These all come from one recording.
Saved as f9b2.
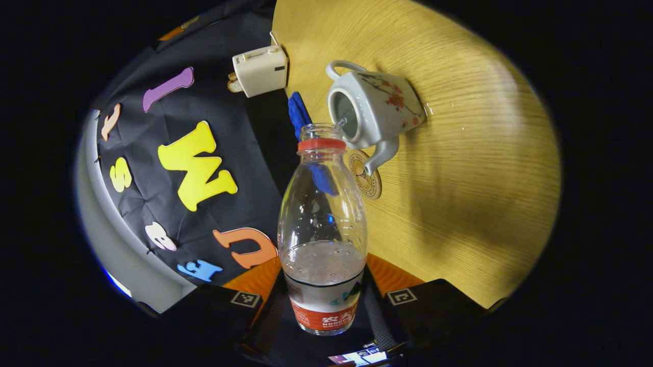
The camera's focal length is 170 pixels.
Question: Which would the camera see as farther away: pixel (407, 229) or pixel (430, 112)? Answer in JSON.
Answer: {"answer": "pixel (407, 229)"}

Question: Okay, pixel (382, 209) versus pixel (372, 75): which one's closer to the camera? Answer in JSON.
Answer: {"answer": "pixel (372, 75)"}

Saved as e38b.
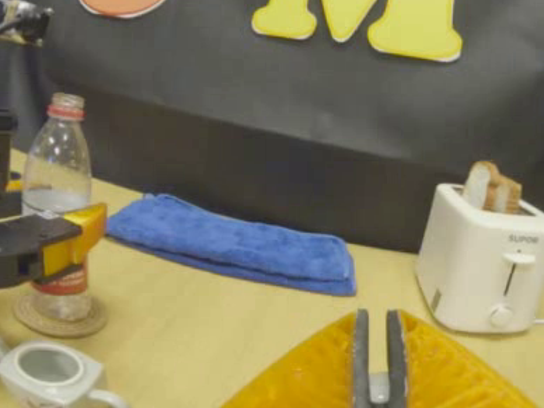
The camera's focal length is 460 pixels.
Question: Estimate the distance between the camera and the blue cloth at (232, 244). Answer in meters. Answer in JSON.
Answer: {"answer_m": 0.665}

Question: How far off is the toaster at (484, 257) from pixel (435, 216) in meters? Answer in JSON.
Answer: {"answer_m": 0.162}

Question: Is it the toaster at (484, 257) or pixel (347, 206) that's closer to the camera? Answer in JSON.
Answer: {"answer": "toaster at (484, 257)"}

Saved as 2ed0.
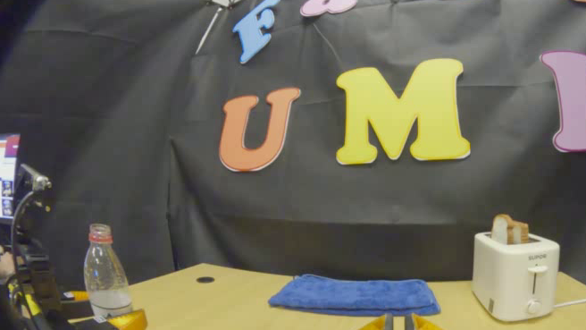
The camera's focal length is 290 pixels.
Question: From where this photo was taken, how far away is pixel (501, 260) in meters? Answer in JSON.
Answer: {"answer_m": 0.370}

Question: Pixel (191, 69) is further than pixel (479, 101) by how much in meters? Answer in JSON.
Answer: {"answer_m": 0.593}

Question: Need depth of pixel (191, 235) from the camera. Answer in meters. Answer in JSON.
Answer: {"answer_m": 1.091}

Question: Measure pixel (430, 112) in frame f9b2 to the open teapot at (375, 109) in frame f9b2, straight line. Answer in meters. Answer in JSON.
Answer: {"answer_m": 0.071}

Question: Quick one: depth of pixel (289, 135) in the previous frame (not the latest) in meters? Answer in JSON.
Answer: {"answer_m": 0.755}

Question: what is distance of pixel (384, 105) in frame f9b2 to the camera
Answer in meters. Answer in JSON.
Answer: {"answer_m": 0.108}

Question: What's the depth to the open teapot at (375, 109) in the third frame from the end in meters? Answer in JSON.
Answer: {"answer_m": 0.107}

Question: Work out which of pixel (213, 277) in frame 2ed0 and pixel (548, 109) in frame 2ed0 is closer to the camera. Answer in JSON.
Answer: {"answer": "pixel (548, 109) in frame 2ed0"}

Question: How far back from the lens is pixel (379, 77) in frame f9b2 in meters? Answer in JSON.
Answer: {"answer_m": 0.105}

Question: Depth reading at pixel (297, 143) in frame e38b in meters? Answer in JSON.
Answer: {"answer_m": 0.755}

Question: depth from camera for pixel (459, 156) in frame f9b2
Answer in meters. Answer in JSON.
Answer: {"answer_m": 0.113}

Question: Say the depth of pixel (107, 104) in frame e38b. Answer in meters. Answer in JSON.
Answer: {"answer_m": 0.895}

